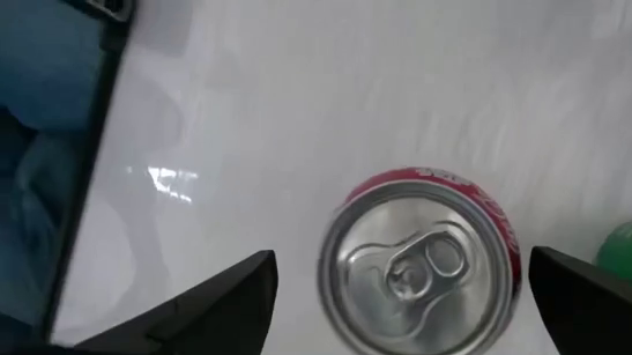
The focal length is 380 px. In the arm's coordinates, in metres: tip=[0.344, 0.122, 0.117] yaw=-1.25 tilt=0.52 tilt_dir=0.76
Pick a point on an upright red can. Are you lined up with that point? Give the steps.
Upright red can: at (418, 270)
Going straight down, the gripper lands at: (404, 273)
Error right in the picture ≈ 0.005 m
Error up in the picture ≈ 0.002 m
Picture right, in the arm's axes = (cos(yaw), sin(yaw)) = (cos(-1.25), sin(-1.25)) = (0.315, -0.949)
Picture up, in the arm's axes = (-sin(yaw), cos(yaw)) = (0.949, 0.315)
Move = error right * picture right + error up * picture up = 0.005 * (0.315, -0.949) + 0.002 * (0.949, 0.315) = (0.003, -0.004) m
Target = tip + move = (0.344, 0.122) + (0.003, -0.004) = (0.347, 0.118) m
Distance to move = sqrt(0.003^2 + (-0.004)^2) = 0.005 m
Lined up (within 0.02 m)? 0.005 < 0.02, so yes
